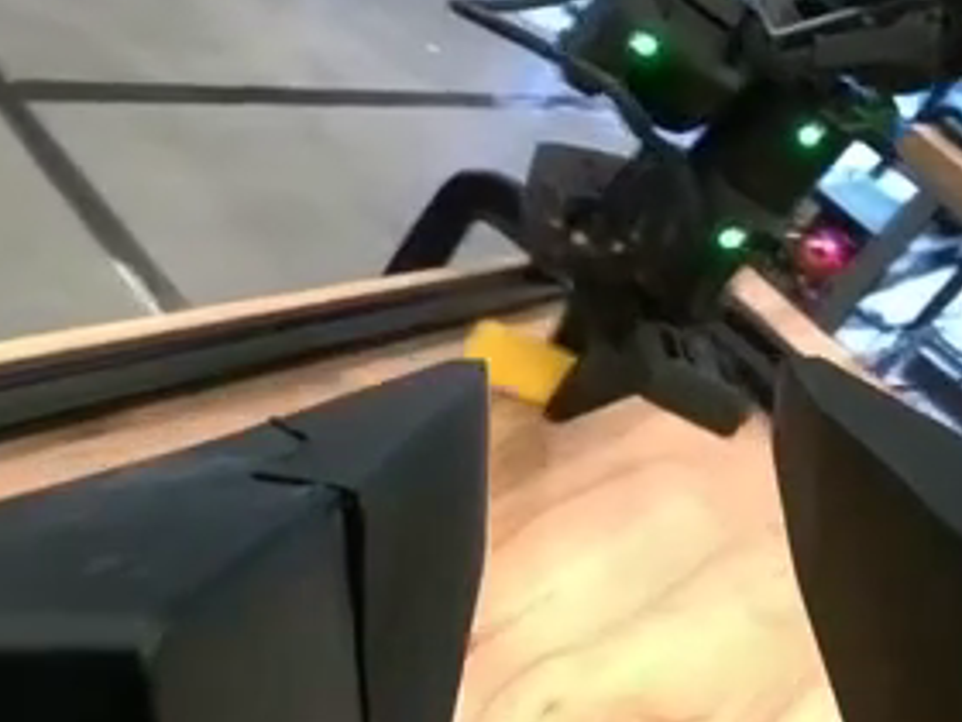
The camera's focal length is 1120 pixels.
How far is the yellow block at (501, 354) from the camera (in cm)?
58.2
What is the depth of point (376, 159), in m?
2.728
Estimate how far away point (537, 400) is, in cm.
57.5
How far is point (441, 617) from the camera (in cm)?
8.0
